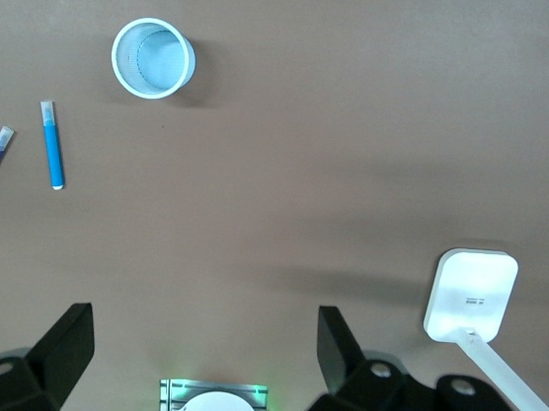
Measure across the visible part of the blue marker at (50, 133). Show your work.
Physical size ≈ 13.2 cm
Edge pixels: (46, 100), (58, 188)
Size in pixels = √((58 - 46)² + (188 - 100)²) = 89 px
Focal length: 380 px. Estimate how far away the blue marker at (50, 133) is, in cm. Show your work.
Distance = focal length · physical size / size in pixels = 380 · 13.2 / 89 = 56.4 cm
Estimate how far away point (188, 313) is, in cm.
64.7
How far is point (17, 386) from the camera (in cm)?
9.8
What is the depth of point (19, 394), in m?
0.094
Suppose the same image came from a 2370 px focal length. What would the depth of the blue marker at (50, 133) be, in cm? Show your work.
Distance = focal length · physical size / size in pixels = 2370 · 13.2 / 89 = 351.5 cm
